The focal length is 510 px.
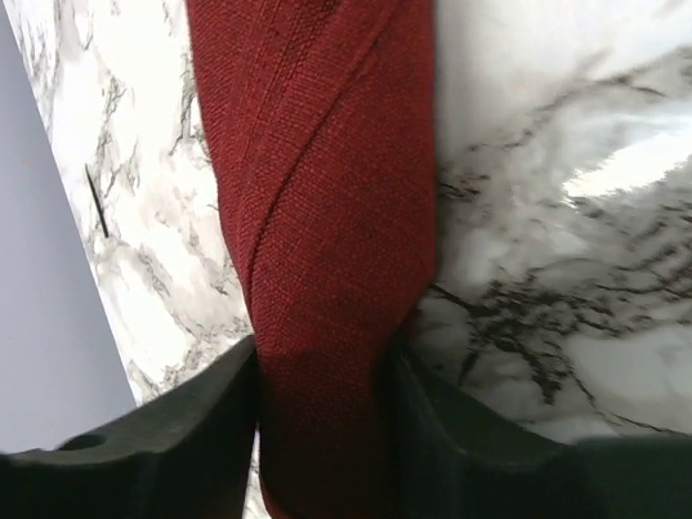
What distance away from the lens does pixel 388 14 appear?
10.7cm

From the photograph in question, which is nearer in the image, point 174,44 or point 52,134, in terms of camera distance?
point 174,44

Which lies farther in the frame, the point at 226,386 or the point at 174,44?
the point at 174,44

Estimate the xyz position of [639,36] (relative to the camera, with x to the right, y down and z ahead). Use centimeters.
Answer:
(5.2, -3.9, 9.0)

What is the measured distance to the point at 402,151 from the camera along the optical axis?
0.113m

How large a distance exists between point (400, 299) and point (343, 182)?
0.104 ft

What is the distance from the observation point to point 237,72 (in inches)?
4.52

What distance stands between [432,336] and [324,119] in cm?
6.8

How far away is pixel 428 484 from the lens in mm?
84

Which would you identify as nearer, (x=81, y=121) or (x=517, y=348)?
(x=517, y=348)

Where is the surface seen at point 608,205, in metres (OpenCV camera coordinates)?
(0.052, -0.011, 0.099)

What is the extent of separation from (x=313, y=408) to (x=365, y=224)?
47mm

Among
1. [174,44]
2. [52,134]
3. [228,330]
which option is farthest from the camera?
[52,134]

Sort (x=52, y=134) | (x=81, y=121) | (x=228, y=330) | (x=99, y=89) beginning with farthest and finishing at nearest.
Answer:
(x=52, y=134) > (x=81, y=121) > (x=99, y=89) > (x=228, y=330)

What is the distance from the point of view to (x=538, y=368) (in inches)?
4.67

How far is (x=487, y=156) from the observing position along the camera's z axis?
117 millimetres

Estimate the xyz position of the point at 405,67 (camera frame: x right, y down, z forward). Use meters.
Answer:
(0.013, -0.041, 0.110)

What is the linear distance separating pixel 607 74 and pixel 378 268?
59 millimetres

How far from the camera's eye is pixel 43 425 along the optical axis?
0.380m

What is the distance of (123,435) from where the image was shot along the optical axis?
3.00 inches

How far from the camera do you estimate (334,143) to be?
108mm

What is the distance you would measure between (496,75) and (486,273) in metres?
0.045

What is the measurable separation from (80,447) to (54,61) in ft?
1.149
